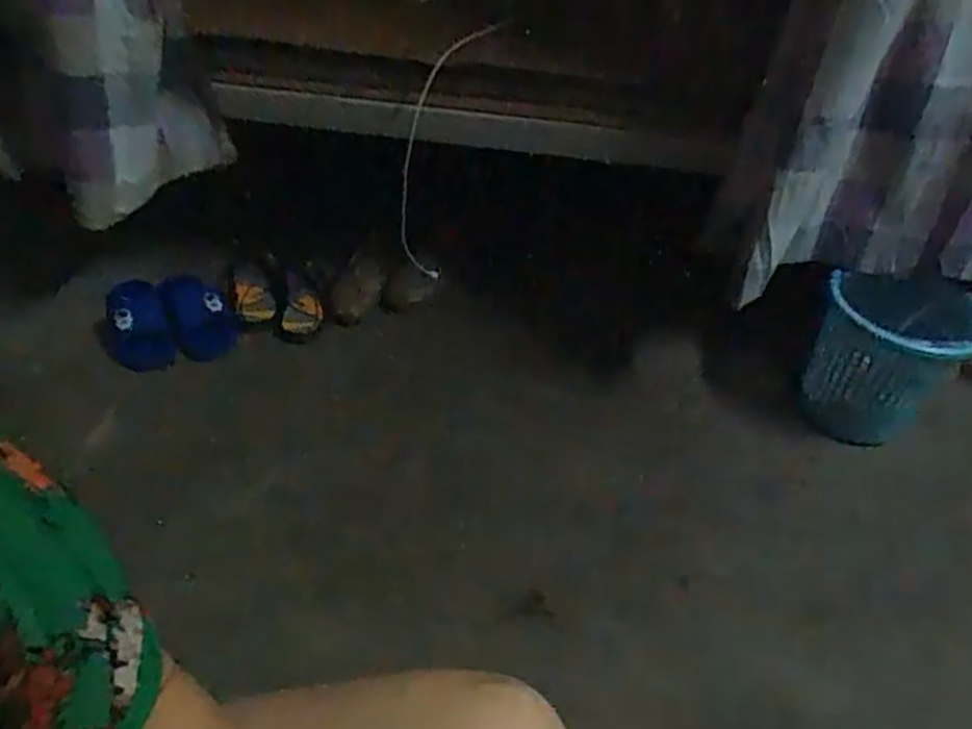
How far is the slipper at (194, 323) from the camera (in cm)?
133.9
